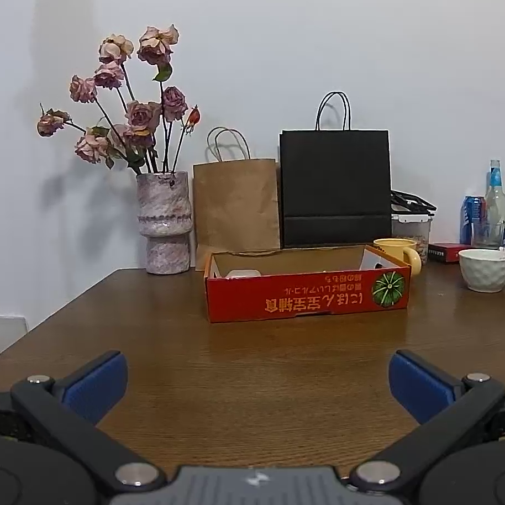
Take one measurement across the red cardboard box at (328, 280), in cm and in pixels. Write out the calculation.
Real span ≈ 32.5 cm
Edge pixels: (205, 288), (409, 276)
Apparent span = √((409 - 205)² + (288 - 276)²) = 204 px
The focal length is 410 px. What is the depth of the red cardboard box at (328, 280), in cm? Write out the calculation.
Distance from the camera = focal length × real span / apparent span = 410 × 32.5 / 204 = 65.3 cm
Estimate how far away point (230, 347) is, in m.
0.531
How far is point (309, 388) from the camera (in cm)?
41.3
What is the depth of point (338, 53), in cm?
97.5
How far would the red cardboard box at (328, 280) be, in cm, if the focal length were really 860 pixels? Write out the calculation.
Distance from the camera = focal length × real span / apparent span = 860 × 32.5 / 204 = 137.0 cm
